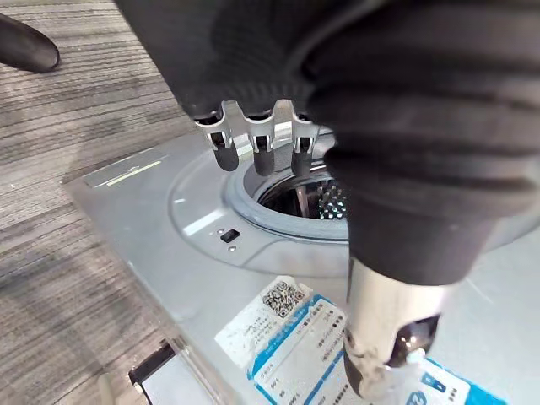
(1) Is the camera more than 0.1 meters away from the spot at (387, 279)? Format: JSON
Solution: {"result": false}
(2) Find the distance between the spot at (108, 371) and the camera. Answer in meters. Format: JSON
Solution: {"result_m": 0.62}
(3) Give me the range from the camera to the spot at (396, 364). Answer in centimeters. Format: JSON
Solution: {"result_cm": 7}
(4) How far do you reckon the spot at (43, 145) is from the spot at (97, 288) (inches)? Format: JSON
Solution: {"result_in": 12}
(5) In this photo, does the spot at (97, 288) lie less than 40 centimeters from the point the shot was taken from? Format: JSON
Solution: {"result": false}
